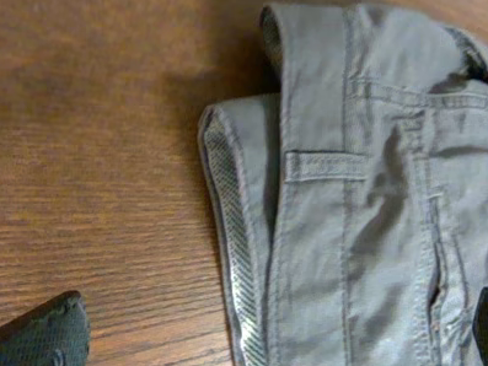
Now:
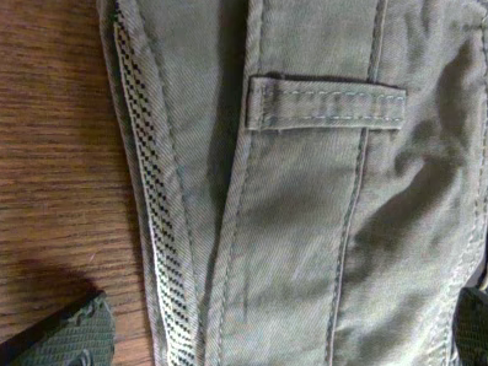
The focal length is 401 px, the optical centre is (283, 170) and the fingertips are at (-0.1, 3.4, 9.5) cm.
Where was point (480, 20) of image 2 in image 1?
[400, 113]
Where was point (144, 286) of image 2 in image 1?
[224, 291]
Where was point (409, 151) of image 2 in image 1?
[374, 192]
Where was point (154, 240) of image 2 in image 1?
[231, 256]
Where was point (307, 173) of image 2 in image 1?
[318, 206]
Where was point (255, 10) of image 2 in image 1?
[283, 119]
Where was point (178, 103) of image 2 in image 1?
[249, 169]
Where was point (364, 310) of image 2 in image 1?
[364, 300]
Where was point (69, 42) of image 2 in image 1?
[182, 144]
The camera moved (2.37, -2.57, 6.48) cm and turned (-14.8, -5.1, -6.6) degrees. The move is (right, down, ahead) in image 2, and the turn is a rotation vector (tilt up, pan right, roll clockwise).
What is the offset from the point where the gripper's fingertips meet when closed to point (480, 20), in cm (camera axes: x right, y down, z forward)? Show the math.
Same point in image 1: (400, 113)
Lens distortion: small, but the parallax is too slight for a reliable depth
Depth by eye ≈ 11.6 cm
Right of the camera = (x - centre x) * depth / focal length = (480 - 283) * 11.6 / 401 = 5.7 cm
Down from the camera = (y - centre y) * depth / focal length = (20 - 170) * 11.6 / 401 = -4.3 cm
From the fingertips = (right, down, depth) - fingertips = (5.7, -4.3, 11.6) - (-0.1, 3.4, 9.5) = (5.8, -7.7, 2.1) cm
Between the fingers? no
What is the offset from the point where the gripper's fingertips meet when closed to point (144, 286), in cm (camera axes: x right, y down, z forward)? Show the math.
Same point in image 1: (224, 291)
Lens distortion: small
Without the rotation = (224, 291) rotated by (14.8, 5.1, 6.6) degrees = (255, 178)
Disparity in x = 255 - 144 = 111 px
Pixels from centre = 255 - 283 = -28 px
Depth = (focal length * move right - pixels from centre * move ahead) / disparity = (401 * 2.37 - (-28) * 6.48) / 111 = (950.37 - (-181.44)) / 111 = 1131.81 / 111 = 10.2 cm
Right of the camera = (x - centre x) * depth / focal length = (144 - 283) * 10.2 / 401 = -3.5 cm
Down from the camera = (y - centre y) * depth / focal length = (286 - 170) * 10.2 / 401 = 3.0 cm
From the fingertips = (right, down, depth) - fingertips = (-3.5, 3.0, 10.2) - (-0.1, 3.4, 9.5) = (-3.4, -0.4, 0.7) cm
Between the fingers? maybe
